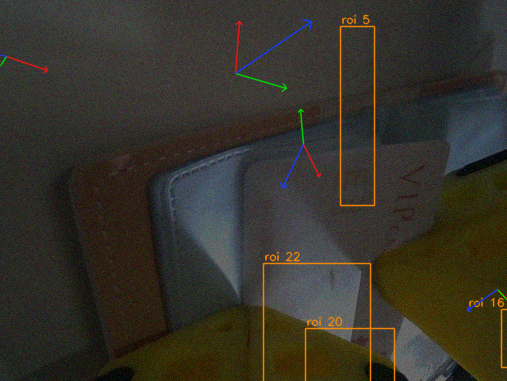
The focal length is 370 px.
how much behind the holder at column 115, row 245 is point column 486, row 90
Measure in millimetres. 70 mm.
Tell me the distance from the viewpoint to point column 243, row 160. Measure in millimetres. 76 mm.
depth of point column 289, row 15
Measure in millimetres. 78 mm.
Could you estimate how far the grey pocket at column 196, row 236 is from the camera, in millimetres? 75 mm.
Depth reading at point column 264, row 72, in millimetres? 79 mm.
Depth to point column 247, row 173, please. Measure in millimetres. 76 mm.
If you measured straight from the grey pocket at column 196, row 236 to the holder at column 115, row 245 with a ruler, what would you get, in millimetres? 16 mm.
